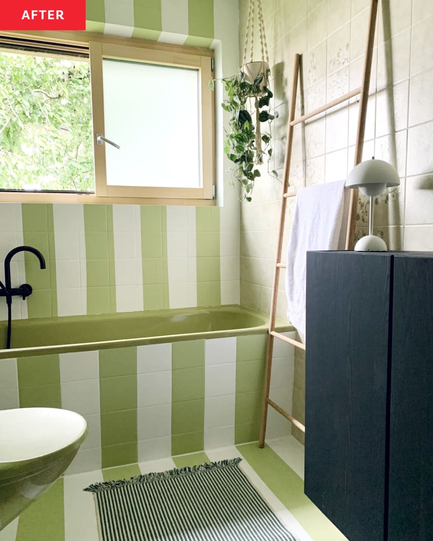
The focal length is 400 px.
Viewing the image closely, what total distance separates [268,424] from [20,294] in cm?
156

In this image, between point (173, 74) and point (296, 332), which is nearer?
point (296, 332)

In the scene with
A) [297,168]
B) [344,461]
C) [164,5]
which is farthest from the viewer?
[164,5]

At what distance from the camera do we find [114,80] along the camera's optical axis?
260 cm

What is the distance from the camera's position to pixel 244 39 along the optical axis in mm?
2596

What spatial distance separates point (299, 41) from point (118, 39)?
1.23m

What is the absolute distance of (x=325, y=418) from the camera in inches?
47.4

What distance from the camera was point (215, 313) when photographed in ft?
8.86

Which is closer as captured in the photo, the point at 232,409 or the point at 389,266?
the point at 389,266

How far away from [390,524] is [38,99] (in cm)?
273

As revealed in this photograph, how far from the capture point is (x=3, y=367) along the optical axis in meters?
1.67

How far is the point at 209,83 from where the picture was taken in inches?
97.9

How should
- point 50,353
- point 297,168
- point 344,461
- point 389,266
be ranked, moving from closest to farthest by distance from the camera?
point 389,266 < point 344,461 < point 50,353 < point 297,168

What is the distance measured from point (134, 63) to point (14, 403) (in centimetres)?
215

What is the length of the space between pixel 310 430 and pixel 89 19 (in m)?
2.50

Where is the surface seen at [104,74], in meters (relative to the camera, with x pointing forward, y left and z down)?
(2.57, 0.71, -1.25)

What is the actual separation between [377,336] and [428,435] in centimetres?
24

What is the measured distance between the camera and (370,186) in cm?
131

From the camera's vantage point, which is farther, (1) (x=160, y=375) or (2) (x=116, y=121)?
(2) (x=116, y=121)

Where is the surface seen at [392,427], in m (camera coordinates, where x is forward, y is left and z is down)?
(0.95, -0.41, 0.37)

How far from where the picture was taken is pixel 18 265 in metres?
2.35

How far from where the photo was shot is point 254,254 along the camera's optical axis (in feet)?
8.51

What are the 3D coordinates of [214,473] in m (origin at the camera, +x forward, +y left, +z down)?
(1.77, 0.01, 0.89)
